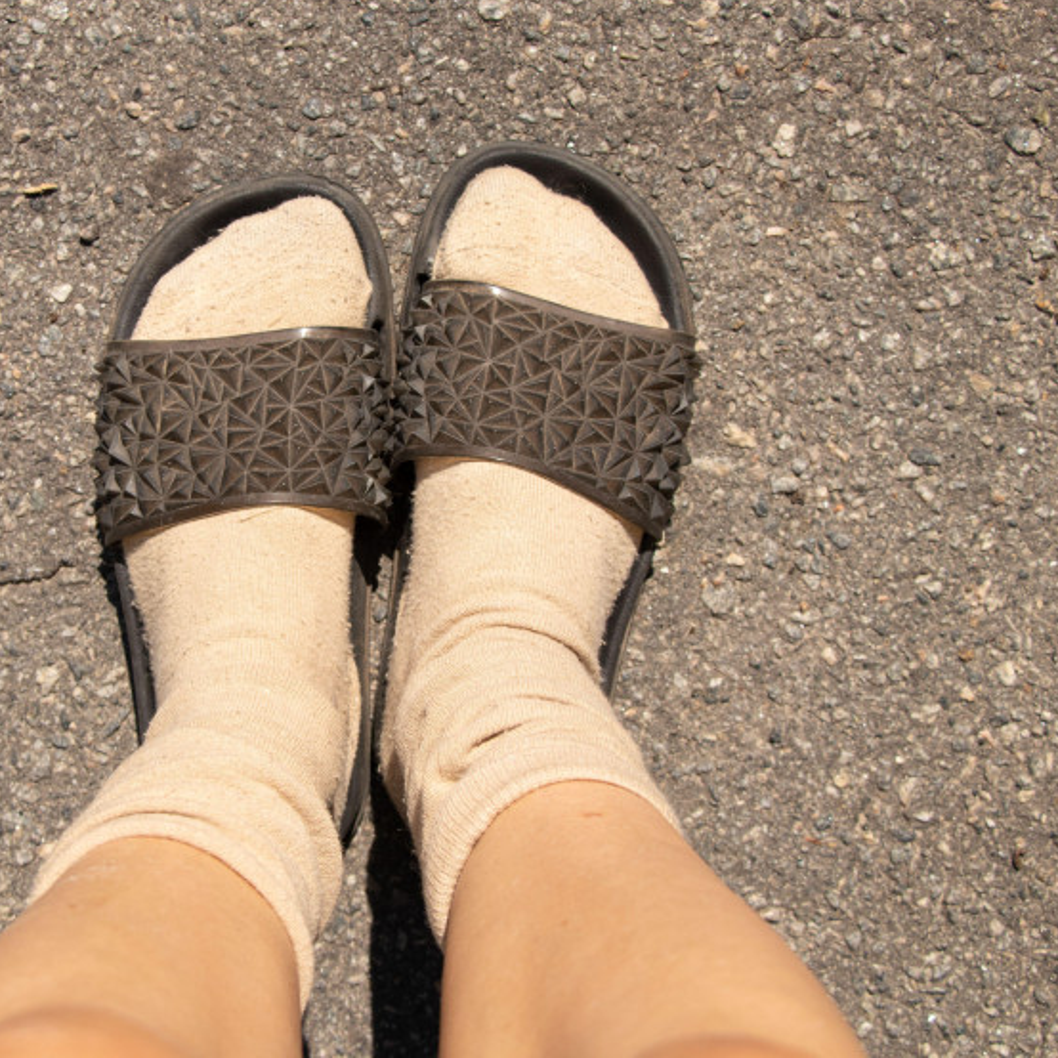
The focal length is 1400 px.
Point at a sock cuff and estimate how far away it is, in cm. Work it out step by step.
Location: (211, 846)
Edge pixels: (69, 827), (325, 919)
Span in the image = √((325 - 69)² + (919 - 827)²) = 272 px
True span ≈ 7.5 cm
Distance from the camera = focal length · true span / span in the image = 1400 · 7.5 / 272 = 38.6 cm
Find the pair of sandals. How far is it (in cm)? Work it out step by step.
Location: (398, 402)
Edge pixels: (94, 459), (690, 344)
Span in the image = √((690 - 94)² + (459 - 344)²) = 607 px
True span ≈ 21.6 cm
Distance from the camera = focal length · true span / span in the image = 1400 · 21.6 / 607 = 49.8 cm
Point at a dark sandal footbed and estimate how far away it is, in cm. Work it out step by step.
Location: (367, 531)
Edge pixels: (253, 182), (344, 841)
Span in the image = √((344 - 253)² + (841 - 182)²) = 665 px
True span ≈ 24.7 cm
Distance from the camera = focal length · true span / span in the image = 1400 · 24.7 / 665 = 52.0 cm
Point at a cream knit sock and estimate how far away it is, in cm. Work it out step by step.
Location: (247, 615)
Edge pixels: (275, 209), (304, 994)
Span in the image = √((304 - 275)² + (994 - 209)²) = 786 px
True span ≈ 27.2 cm
Distance from the camera = focal length · true span / span in the image = 1400 · 27.2 / 786 = 48.4 cm
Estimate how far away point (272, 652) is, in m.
0.477
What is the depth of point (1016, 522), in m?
0.506
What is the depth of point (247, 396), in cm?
49.6
